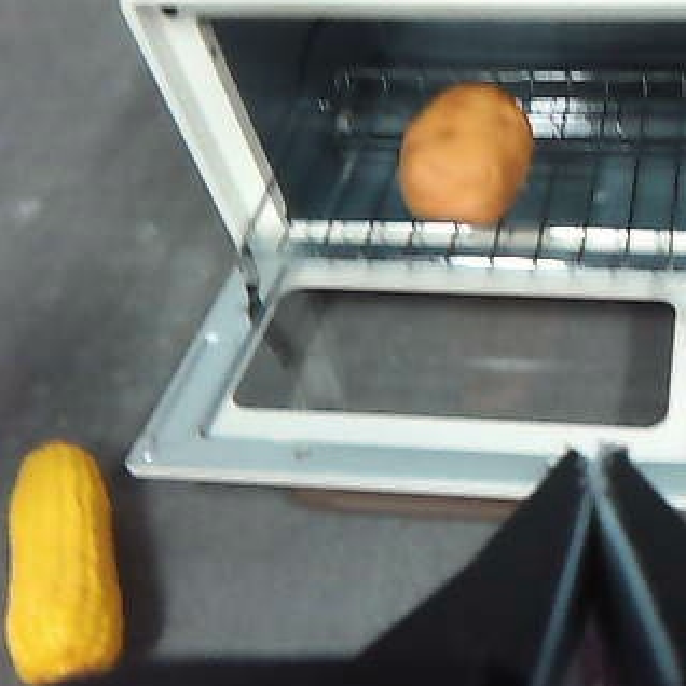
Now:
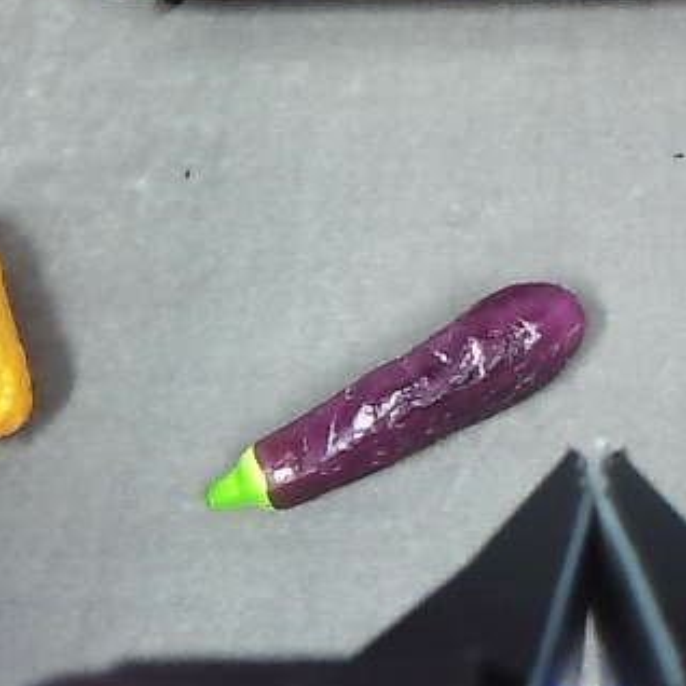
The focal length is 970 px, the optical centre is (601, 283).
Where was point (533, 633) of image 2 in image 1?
on the gripper
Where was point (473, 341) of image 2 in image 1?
hidden
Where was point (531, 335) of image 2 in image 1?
hidden
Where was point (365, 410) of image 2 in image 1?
out of view
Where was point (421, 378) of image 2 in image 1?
hidden
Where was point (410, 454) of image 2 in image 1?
out of view
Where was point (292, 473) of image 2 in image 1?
out of view
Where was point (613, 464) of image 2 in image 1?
on the gripper
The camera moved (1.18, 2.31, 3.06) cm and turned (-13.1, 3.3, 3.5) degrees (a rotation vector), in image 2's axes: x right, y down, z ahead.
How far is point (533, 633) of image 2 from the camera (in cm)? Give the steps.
In image 1: it moves with the camera, so can't triangulate
Estimated depth ≈ 8.3 cm
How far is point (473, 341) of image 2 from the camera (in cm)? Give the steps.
In image 1: hidden, so can't triangulate
Estimated depth ≈ 38.9 cm
